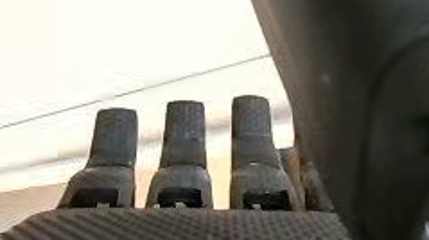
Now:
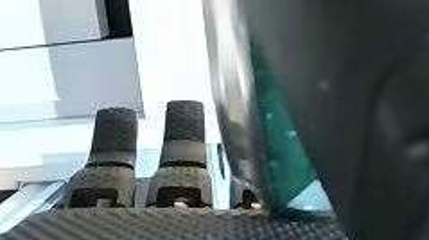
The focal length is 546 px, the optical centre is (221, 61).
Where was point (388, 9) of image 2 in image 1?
on the gripper
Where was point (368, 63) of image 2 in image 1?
on the gripper
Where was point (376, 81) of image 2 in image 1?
on the gripper
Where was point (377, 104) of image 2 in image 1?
on the gripper
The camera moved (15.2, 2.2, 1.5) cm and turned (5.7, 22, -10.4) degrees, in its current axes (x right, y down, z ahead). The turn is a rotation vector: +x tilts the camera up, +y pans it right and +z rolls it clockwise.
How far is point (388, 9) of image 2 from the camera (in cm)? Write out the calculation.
Same point in image 1: it moves with the camera, so can't triangulate
Estimated depth ~ 5.3 cm
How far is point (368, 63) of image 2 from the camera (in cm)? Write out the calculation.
Same point in image 1: it moves with the camera, so can't triangulate
Estimated depth ~ 5.4 cm
